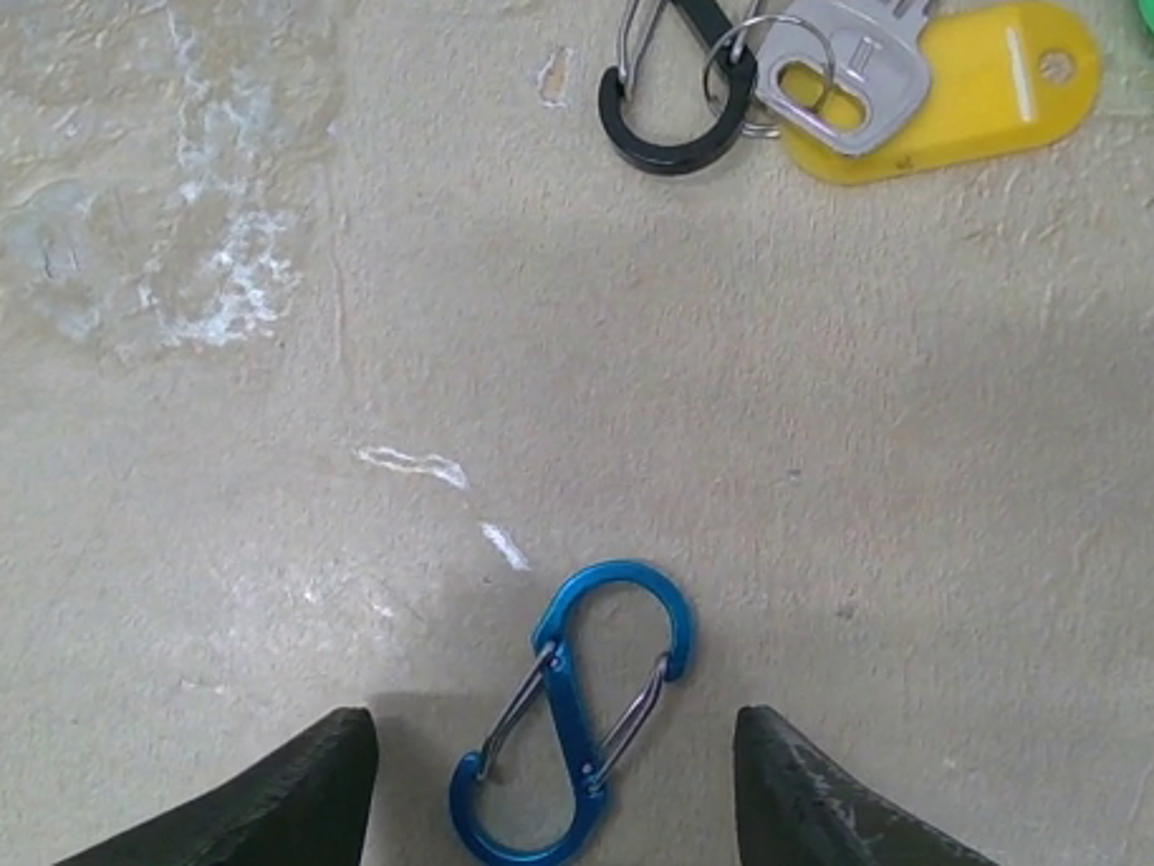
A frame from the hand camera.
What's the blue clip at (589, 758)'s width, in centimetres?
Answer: 1.9 centimetres
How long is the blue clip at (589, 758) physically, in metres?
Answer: 0.052 metres
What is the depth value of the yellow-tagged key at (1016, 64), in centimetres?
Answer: 14.7 centimetres
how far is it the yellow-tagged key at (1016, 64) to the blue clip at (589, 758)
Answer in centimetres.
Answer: 12.3 centimetres
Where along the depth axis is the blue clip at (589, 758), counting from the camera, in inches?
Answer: 5.9 inches
